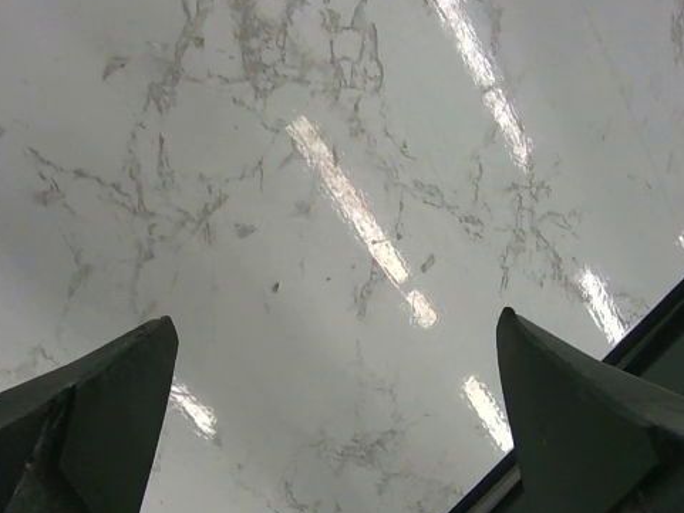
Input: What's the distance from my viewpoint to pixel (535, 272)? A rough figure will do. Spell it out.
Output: Thirty-four centimetres.
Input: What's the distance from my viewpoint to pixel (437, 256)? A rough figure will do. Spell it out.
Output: Thirty-one centimetres.
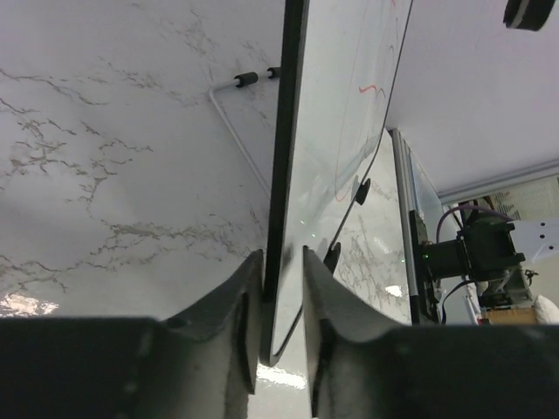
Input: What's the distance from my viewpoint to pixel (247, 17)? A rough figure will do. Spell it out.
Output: Thirty-four centimetres.
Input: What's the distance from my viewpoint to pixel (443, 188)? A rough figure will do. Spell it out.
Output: Ninety-four centimetres.
